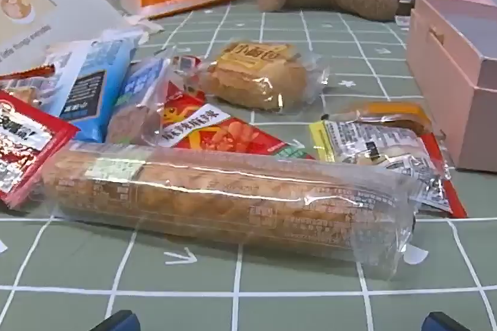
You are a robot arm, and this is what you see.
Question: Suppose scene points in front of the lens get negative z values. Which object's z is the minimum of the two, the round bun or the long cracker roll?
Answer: the round bun

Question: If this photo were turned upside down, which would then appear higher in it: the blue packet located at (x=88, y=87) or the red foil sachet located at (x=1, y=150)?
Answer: the red foil sachet

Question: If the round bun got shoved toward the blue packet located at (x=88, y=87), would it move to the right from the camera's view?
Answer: no

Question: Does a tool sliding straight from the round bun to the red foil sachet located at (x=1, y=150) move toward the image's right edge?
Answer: no

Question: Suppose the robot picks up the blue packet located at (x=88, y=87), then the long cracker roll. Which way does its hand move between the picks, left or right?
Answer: right

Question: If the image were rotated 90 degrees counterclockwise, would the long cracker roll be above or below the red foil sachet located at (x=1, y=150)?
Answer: above

